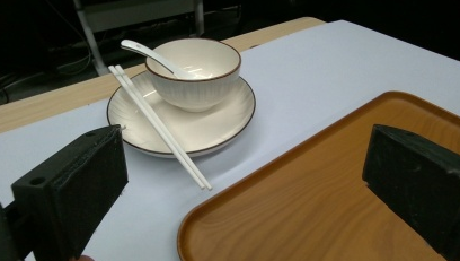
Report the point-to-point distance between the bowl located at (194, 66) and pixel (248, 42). It comes to 9.6 in.
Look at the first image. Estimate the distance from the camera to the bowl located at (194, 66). 13.3 in from the camera.
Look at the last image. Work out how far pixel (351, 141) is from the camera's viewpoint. Maybe 11.8 in.
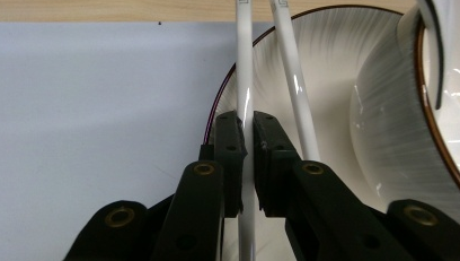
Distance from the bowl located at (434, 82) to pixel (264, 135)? Looks like 2.5 in.
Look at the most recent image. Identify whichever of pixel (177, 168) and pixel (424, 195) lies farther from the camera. I think pixel (177, 168).
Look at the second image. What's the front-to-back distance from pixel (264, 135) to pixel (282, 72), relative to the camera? 1.6 in farther.
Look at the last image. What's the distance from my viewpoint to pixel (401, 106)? Roughly 3.0 in.
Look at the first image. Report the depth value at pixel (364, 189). About 9.9 in.
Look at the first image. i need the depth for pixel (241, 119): Approximately 11.6 in.
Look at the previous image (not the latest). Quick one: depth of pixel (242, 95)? Close to 12.8 in.
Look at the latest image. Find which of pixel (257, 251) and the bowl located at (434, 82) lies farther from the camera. Pixel (257, 251) is the farther one.
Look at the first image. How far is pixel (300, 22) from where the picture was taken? Roughly 25.1 in from the viewpoint.
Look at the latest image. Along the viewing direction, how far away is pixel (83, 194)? Roughly 4.4 in from the viewpoint.
